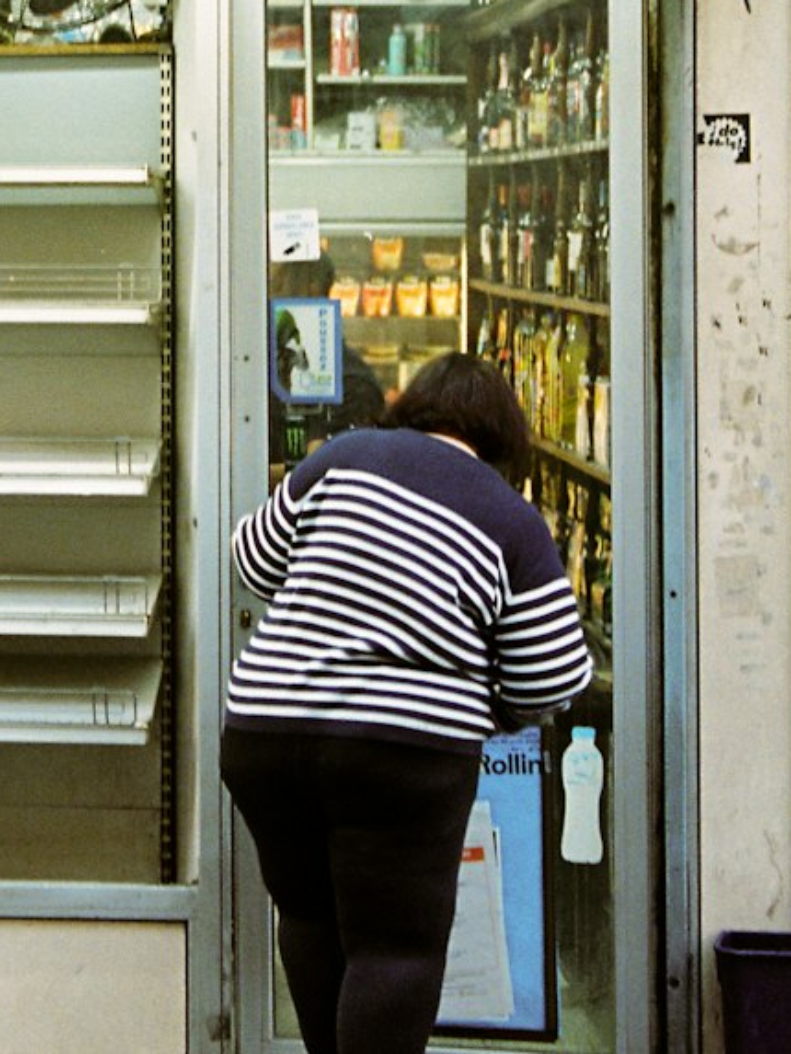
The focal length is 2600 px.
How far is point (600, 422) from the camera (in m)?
6.30
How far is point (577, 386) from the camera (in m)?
6.38
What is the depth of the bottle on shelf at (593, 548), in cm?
628.1
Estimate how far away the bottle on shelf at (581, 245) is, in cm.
630.9
